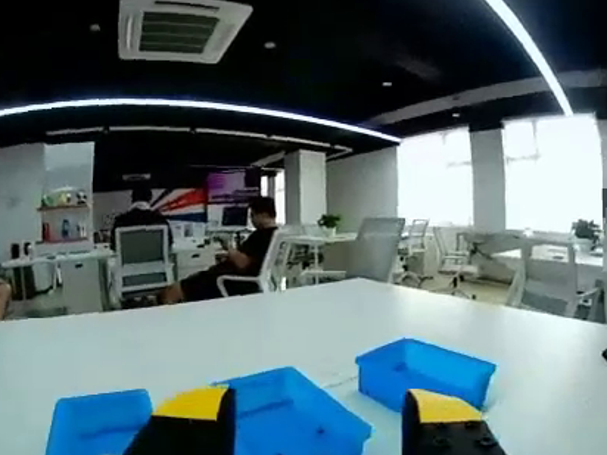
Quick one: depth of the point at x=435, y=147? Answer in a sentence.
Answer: Relative to the camera, the point at x=435, y=147 sits at a depth of 180.8 inches.
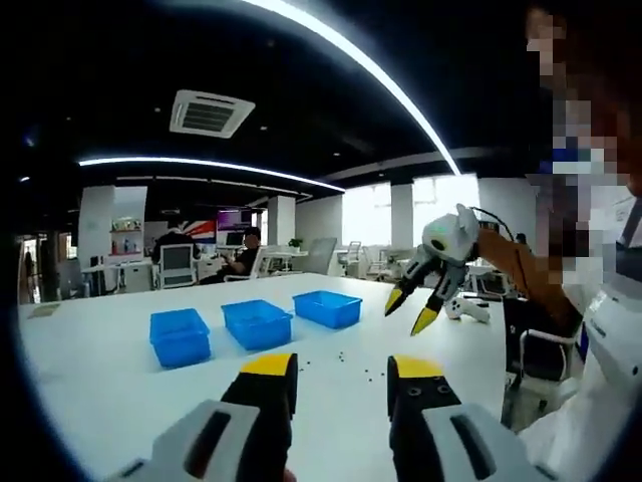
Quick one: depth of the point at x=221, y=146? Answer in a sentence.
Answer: Relative to the camera, the point at x=221, y=146 sits at a depth of 107.2 inches.
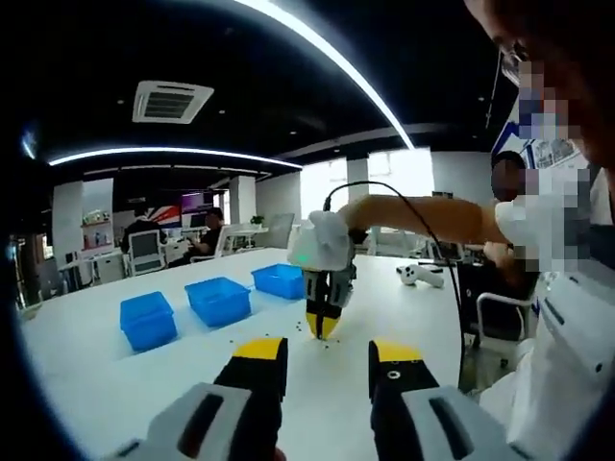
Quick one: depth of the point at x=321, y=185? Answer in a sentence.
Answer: Relative to the camera, the point at x=321, y=185 sits at a depth of 199.0 inches.
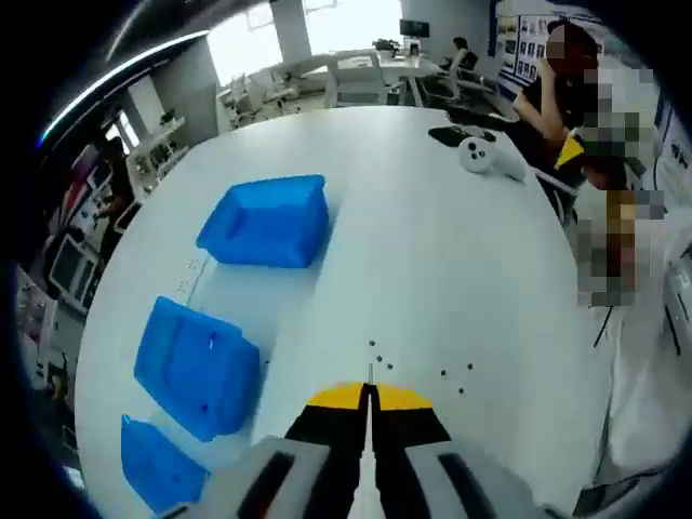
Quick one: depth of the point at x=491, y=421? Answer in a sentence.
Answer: Relative to the camera, the point at x=491, y=421 sits at a depth of 6.4 inches.
